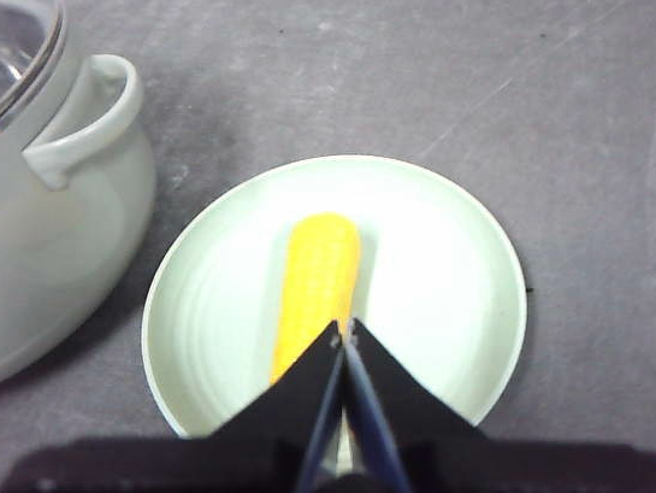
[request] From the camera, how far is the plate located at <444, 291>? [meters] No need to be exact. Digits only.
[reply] 0.30
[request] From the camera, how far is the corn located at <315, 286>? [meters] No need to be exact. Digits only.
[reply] 0.27
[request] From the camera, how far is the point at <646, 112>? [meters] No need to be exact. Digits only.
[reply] 0.37
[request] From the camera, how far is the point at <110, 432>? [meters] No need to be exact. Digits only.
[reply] 0.29
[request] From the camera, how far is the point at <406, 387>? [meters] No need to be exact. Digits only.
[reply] 0.10
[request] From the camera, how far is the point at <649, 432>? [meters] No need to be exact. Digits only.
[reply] 0.25
